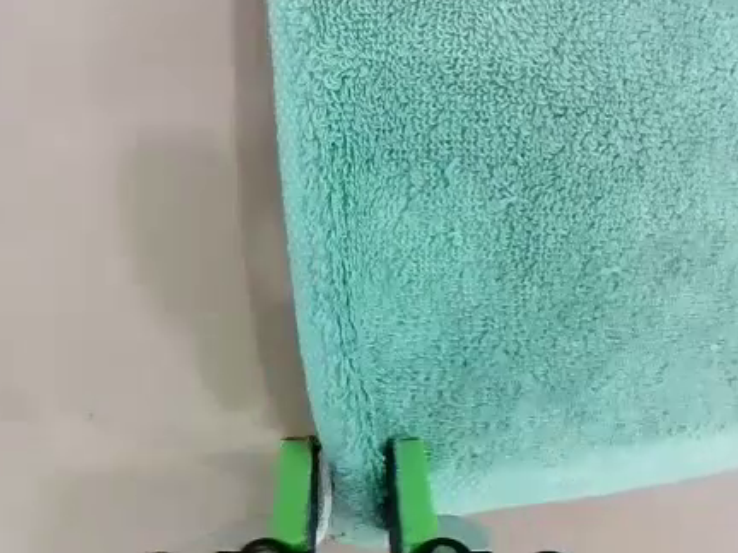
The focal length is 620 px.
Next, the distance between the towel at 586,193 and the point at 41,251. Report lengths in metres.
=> A straight line from the towel at 586,193 to the point at 41,251 would be 0.119 m long.
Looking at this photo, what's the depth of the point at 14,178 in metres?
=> The point at 14,178 appears at a camera distance of 0.115 m.
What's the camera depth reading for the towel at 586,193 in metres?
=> From the lens, the towel at 586,193 is about 0.129 m away.
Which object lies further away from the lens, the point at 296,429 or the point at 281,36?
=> Ranking the point at 296,429 and the point at 281,36 by depth, the farther comes out as the point at 296,429.
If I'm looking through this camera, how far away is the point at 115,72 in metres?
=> The photo places the point at 115,72 at a depth of 0.111 m.
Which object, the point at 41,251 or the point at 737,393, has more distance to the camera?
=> Between the point at 41,251 and the point at 737,393, the object deeper in the scene is the point at 737,393.
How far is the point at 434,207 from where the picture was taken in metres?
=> By my estimate, the point at 434,207 is 0.126 m from the camera.
